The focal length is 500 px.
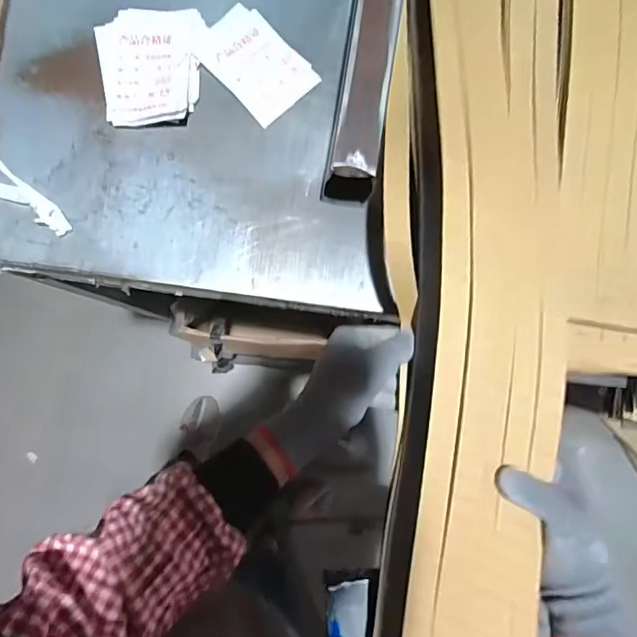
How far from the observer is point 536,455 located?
0.39m

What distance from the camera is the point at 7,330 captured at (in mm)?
1290

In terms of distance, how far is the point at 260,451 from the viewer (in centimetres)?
36.4

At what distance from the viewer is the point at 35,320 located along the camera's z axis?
50.51 inches

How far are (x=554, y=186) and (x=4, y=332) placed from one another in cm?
137.3

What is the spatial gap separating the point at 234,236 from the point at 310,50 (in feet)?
0.68

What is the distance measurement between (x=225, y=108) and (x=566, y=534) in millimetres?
470

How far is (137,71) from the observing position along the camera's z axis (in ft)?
1.60

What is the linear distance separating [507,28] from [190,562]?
495mm

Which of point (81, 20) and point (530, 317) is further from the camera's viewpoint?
point (81, 20)

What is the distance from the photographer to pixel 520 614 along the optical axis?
383mm

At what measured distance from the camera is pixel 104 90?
1.595 feet

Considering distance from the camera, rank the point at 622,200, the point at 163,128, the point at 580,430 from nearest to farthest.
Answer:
the point at 622,200
the point at 163,128
the point at 580,430

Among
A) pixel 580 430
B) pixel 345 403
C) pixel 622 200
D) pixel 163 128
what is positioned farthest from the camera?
pixel 580 430

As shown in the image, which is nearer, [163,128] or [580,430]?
[163,128]

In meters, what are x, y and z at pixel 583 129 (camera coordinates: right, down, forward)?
(0.215, -0.156, 0.437)

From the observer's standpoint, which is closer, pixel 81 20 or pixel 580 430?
pixel 81 20

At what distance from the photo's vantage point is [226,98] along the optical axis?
1.623 feet

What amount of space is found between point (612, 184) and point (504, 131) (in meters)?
0.10

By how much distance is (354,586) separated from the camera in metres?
0.47

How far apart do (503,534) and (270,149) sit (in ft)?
1.29

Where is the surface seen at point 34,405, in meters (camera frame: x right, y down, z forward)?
(-0.870, 0.264, 1.435)

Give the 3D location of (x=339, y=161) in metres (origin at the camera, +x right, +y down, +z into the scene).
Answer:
(0.015, -0.131, 0.418)
